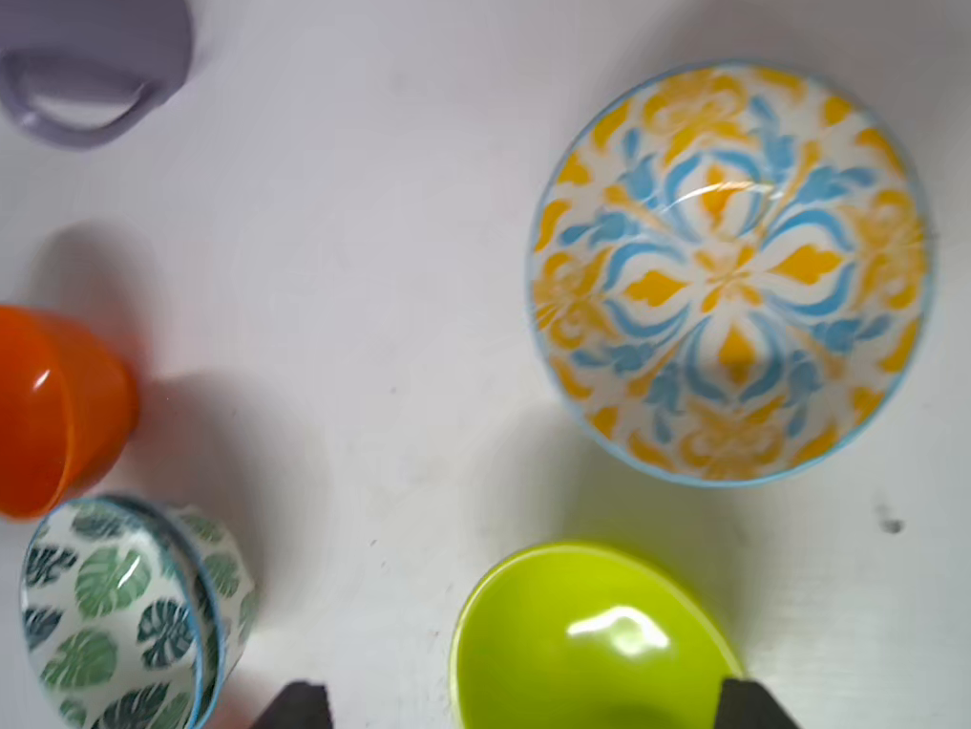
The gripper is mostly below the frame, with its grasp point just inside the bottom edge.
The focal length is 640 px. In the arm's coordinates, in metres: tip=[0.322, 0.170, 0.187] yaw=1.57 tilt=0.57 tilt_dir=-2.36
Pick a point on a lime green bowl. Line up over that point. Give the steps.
Lime green bowl: at (591, 660)
Going straight down, the gripper lands at: (703, 458)
Offset right in the picture: about -0.041 m
Offset up in the picture: about -0.080 m
Picture right, in the arm's axes = (cos(yaw), sin(yaw)) = (cos(1.57), sin(1.57)) = (0.001, 1.000)
Picture up, in the arm's axes = (-sin(yaw), cos(yaw)) = (-1.000, 0.001)
Move = offset right * picture right + offset up * picture up = -0.041 * (0.001, 1.000) + (-0.080) * (-1.000, 0.001) = (0.080, -0.041) m
Goal = tip + move = (0.322, 0.170) + (0.080, -0.041) = (0.402, 0.129) m
Distance to move = sqrt(0.080^2 + (-0.041)^2) = 0.090 m
Lined up before the move (within 0.02 m)? 0.090 >= 0.02, so no
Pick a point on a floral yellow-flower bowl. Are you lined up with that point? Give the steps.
Floral yellow-flower bowl: at (731, 239)
Going straight down, the gripper lands at: (703, 458)
Offset right in the picture: about 0.010 m
Offset up in the picture: about 0.078 m
Picture right, in the arm's axes = (cos(yaw), sin(yaw)) = (cos(1.57), sin(1.57)) = (0.001, 1.000)
Picture up, in the arm's axes = (-sin(yaw), cos(yaw)) = (-1.000, 0.001)
Move = offset right * picture right + offset up * picture up = 0.010 * (0.001, 1.000) + 0.078 * (-1.000, 0.001) = (-0.078, 0.010) m
Goal = tip + move = (0.322, 0.170) + (-0.078, 0.010) = (0.244, 0.180) m
Distance to move = sqrt((-0.078)^2 + 0.010^2) = 0.079 m
Lined up (within 0.02 m)? 0.079 >= 0.02, so no
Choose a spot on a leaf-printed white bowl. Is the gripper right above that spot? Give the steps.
Leaf-printed white bowl: at (114, 632)
Going straight down, the gripper lands at: (703, 458)
Offset right in the picture: about -0.291 m
Offset up in the picture: about -0.107 m
Picture right, in the arm's axes = (cos(yaw), sin(yaw)) = (cos(1.57), sin(1.57)) = (0.001, 1.000)
Picture up, in the arm's axes = (-sin(yaw), cos(yaw)) = (-1.000, 0.001)
Move = offset right * picture right + offset up * picture up = -0.291 * (0.001, 1.000) + (-0.107) * (-1.000, 0.001) = (0.107, -0.291) m
Goal = tip + move = (0.322, 0.170) + (0.107, -0.291) = (0.429, -0.121) m
Distance to move = sqrt(0.107^2 + (-0.291)^2) = 0.310 m
Lined up (within 0.02 m)? 0.310 >= 0.02, so no
